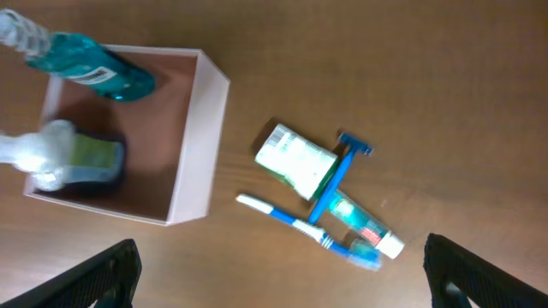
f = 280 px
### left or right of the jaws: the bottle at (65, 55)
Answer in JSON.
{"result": "left"}

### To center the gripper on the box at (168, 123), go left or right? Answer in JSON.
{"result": "left"}

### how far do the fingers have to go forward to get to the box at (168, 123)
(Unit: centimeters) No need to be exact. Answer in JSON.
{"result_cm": 31}

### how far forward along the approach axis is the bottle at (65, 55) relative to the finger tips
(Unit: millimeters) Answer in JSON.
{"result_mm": 229}

